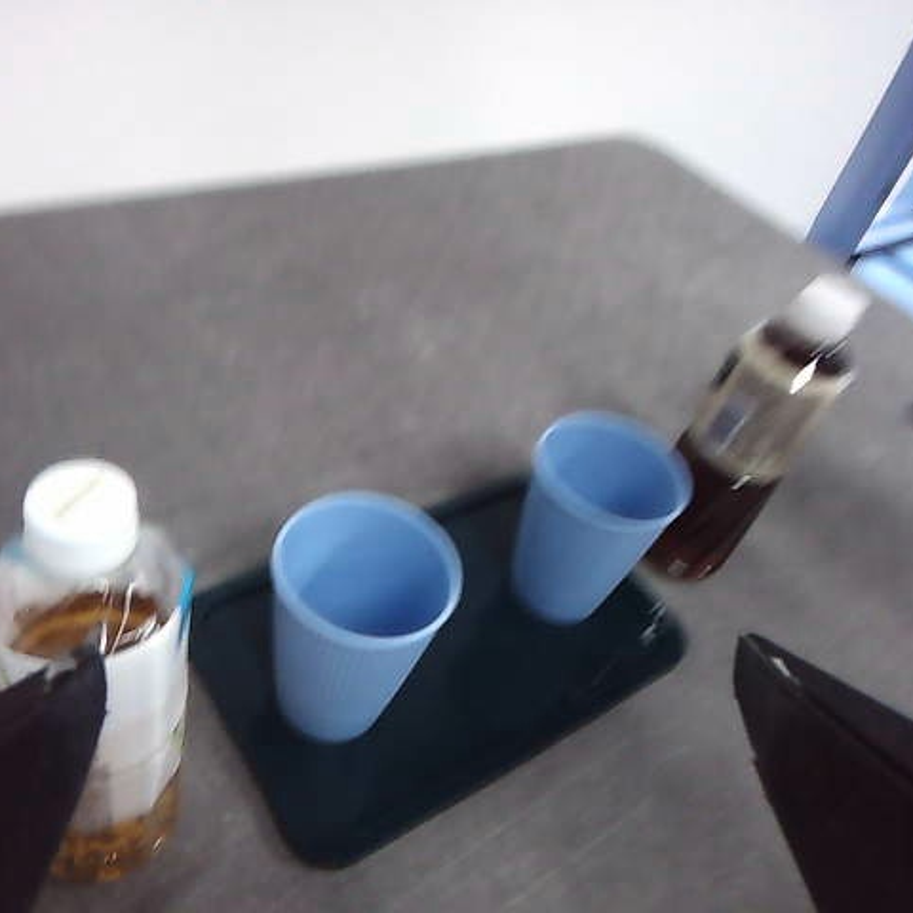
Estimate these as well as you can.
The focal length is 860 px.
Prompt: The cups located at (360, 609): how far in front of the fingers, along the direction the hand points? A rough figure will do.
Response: Close to 28 cm.

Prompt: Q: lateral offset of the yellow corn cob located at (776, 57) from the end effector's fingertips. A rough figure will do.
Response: I don't see a yellow corn cob.

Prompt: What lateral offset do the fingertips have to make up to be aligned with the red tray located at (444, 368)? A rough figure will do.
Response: There isn't a red tray in this view.

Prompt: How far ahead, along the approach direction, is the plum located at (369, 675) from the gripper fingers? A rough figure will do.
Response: I can't spot any plum.

